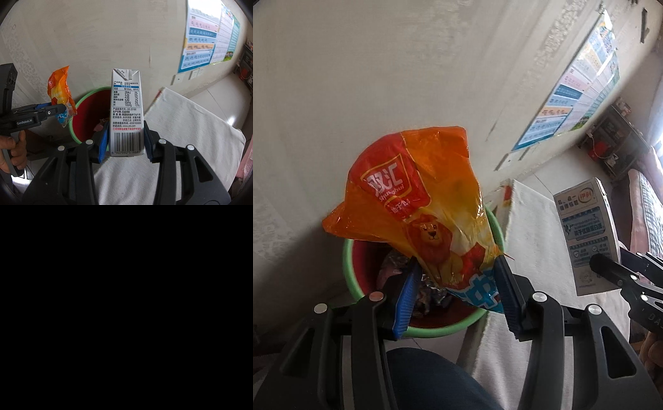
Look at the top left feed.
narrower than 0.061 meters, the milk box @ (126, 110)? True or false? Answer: true
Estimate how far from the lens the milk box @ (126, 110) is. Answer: The depth is 10.8 centimeters.
